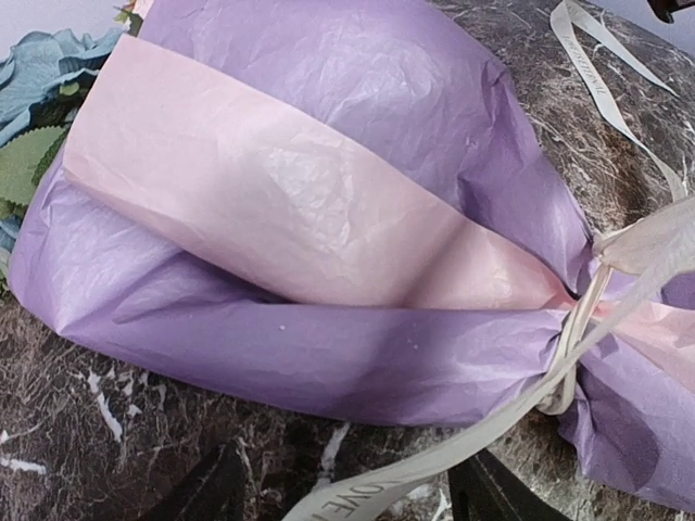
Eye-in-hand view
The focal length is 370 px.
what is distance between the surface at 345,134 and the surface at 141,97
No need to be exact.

7 cm

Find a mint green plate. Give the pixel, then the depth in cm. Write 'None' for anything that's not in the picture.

None

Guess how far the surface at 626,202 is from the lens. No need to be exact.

18 cm

